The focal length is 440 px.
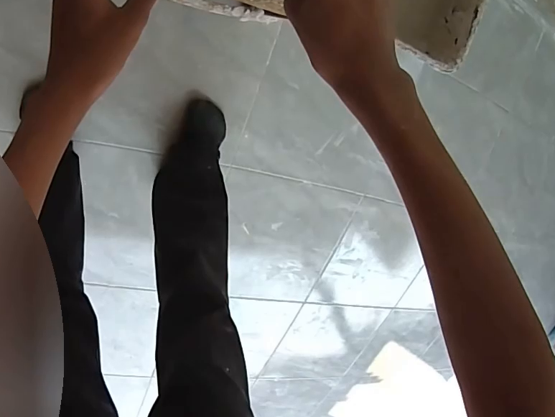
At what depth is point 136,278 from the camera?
1110mm

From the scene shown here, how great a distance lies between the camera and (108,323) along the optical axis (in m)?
1.192

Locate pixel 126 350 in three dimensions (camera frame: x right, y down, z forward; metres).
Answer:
(-0.457, 0.439, 1.253)

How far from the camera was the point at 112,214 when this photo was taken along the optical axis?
97.1cm

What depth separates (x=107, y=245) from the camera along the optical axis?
3.329ft

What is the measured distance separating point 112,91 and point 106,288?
560 mm

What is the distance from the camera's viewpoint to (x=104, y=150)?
89.4cm

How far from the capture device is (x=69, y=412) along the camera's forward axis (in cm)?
49.2

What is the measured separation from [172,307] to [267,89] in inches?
20.79

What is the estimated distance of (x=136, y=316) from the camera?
1203 millimetres

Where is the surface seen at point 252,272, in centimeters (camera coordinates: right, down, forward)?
(-7.1, 18.0, 123.3)

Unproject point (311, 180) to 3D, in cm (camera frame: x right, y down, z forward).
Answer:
(8.7, -7.0, 112.1)

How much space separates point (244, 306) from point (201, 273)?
70.0cm

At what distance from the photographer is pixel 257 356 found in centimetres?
148.6

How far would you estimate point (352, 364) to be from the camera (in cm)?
175.0
